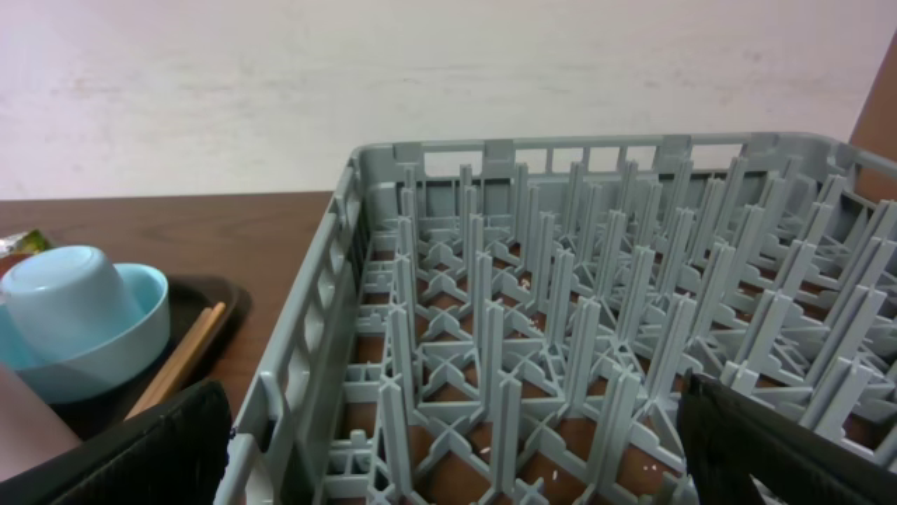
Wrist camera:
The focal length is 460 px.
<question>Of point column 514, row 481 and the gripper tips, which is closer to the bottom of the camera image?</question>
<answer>Point column 514, row 481.</answer>
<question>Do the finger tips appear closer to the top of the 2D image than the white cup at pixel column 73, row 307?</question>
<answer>No.</answer>
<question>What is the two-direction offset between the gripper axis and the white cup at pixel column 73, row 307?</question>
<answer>Left 236 millimeters and down 80 millimeters.</answer>
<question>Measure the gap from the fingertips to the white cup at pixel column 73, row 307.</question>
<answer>About 301 millimeters.</answer>
